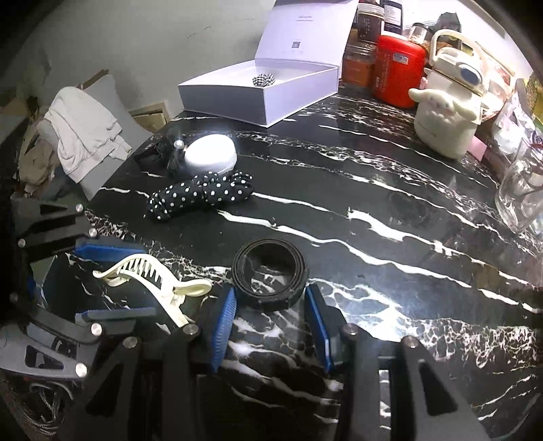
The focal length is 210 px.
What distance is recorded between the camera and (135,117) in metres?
0.803

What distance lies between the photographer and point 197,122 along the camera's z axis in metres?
0.294

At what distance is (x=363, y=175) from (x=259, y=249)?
135mm

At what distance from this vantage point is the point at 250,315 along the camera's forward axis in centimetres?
12.5

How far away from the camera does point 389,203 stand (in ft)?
0.547

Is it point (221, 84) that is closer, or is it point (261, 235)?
point (261, 235)

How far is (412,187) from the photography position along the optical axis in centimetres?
17.7

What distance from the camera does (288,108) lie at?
263mm

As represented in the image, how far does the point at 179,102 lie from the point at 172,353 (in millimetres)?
971

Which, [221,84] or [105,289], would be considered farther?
[221,84]

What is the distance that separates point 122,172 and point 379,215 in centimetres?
32.9

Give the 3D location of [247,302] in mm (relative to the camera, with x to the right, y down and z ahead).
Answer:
(-12, 39, 114)

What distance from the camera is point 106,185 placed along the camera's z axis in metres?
0.230

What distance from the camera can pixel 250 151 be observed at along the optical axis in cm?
22.4

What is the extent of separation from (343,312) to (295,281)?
4.1 cm

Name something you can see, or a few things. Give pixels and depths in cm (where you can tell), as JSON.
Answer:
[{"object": "clip", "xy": [153, 275], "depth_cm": 13.6}, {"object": "coiled black belt", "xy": [271, 271], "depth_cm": 14.1}, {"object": "red canister", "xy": [396, 71]}, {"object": "polka-dot fabric band", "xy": [200, 195]}, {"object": "open lilac box", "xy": [264, 92], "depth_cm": 21.2}, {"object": "white round case", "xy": [210, 155], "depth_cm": 17.1}]

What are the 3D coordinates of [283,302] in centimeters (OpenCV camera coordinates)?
(0.8, 3.7, 11.1)
